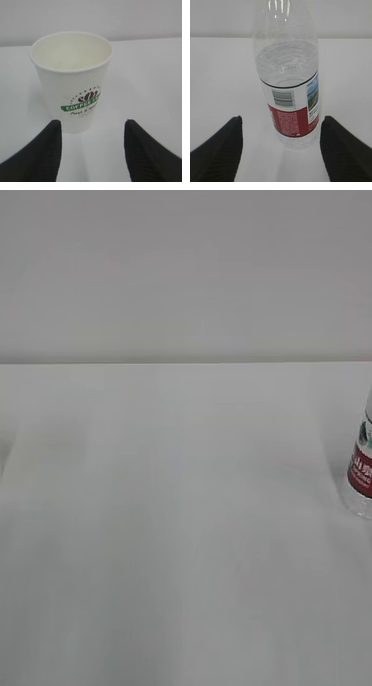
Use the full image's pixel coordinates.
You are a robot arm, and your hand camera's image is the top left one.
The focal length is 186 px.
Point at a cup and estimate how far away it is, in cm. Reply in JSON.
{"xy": [71, 79], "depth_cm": 18.1}
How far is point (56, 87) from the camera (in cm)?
19.1
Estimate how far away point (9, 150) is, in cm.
23.6
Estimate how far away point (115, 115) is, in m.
0.29
